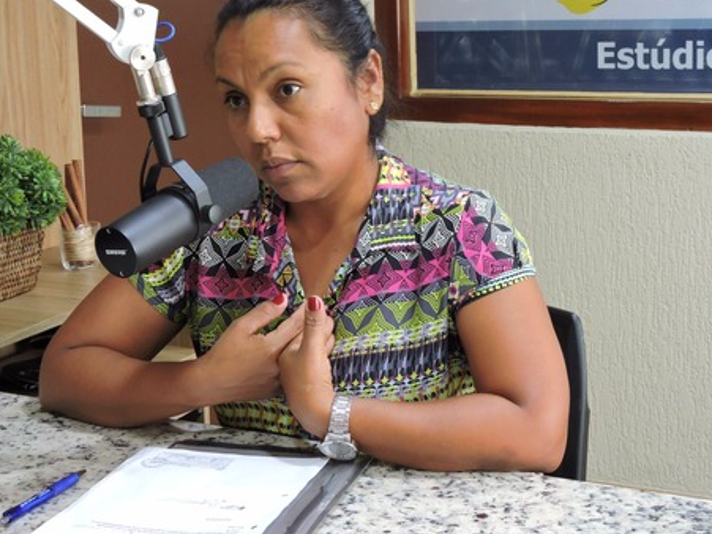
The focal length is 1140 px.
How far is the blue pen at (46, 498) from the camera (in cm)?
122.3
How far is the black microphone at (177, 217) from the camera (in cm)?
102.7
